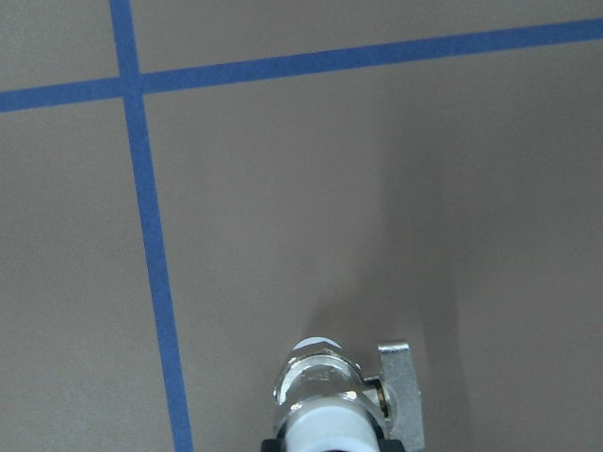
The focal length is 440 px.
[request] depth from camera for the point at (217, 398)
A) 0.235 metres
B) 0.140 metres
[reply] A
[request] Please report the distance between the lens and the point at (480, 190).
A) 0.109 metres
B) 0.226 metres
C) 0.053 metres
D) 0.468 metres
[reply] B
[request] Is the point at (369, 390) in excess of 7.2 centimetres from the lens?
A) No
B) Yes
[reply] B
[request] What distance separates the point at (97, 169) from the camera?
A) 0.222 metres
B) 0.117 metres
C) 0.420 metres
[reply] A
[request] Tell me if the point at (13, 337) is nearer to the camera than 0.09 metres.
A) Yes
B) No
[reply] B
